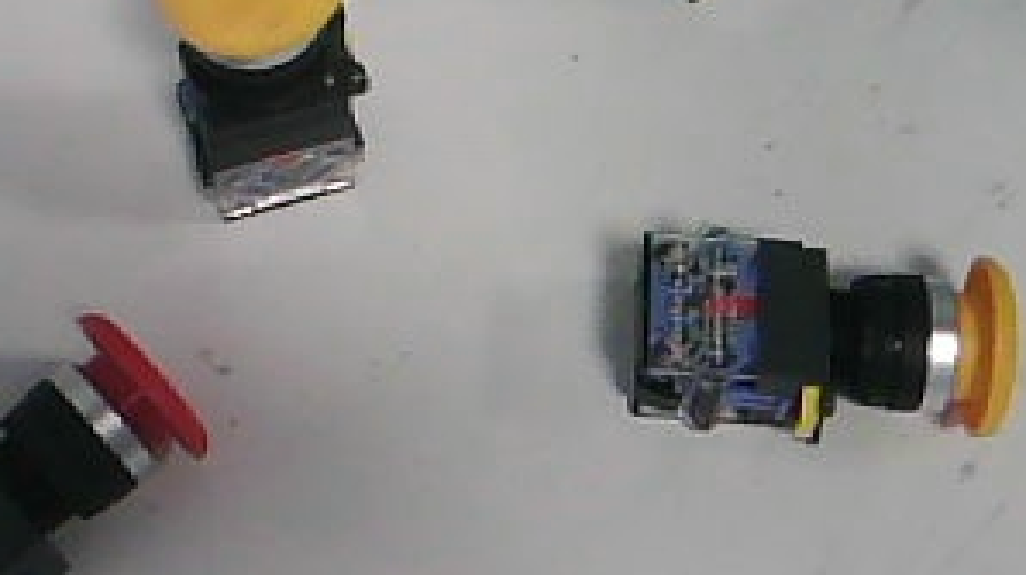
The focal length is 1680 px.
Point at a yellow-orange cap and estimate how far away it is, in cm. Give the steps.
Position in the image: (989, 325)
Opposite edges: (982, 435), (994, 260)
Span in pixels = sqrt((994 - 982)**2 + (435 - 260)**2) = 175 px
Physical span ~ 3.6 cm
Distance from the camera = focal length * physical span / span in pixels = 1680 * 3.6 / 175 = 34.6 cm
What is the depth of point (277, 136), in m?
0.36
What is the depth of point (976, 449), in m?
0.37
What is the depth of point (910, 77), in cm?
40.8
